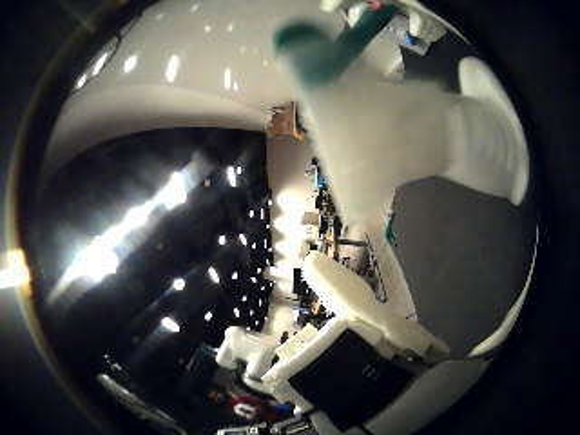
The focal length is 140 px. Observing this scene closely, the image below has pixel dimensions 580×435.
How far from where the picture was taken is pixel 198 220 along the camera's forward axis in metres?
3.027

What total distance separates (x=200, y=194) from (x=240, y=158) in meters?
1.843

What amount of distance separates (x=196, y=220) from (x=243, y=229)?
6.020 feet

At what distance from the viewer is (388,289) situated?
1.277 meters

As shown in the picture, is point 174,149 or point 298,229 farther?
point 298,229

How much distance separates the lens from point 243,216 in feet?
15.037

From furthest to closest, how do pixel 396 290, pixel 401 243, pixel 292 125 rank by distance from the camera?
pixel 292 125 → pixel 396 290 → pixel 401 243

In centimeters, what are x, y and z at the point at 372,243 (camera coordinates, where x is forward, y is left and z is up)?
(209.4, -142.5, -51.4)

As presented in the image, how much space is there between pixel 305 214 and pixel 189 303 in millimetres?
5009

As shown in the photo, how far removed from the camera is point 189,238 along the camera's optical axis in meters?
2.805

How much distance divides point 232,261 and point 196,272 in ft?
4.484

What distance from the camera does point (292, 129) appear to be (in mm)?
1699

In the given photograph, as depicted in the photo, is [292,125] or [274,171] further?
[274,171]

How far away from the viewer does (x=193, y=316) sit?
104.62 inches

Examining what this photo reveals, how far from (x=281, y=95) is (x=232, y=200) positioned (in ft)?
11.129

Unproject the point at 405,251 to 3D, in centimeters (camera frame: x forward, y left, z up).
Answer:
(27.4, -29.5, -9.5)

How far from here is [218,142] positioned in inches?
129.32

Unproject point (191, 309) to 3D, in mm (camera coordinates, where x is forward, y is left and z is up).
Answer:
(2657, 2630, -2560)

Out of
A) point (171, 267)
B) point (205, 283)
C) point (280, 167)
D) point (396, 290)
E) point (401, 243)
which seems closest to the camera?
point (401, 243)

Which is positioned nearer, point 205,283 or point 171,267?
point 171,267

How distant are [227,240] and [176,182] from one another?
90.27 inches

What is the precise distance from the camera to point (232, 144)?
148.60 inches

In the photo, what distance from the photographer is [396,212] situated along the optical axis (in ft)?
1.135
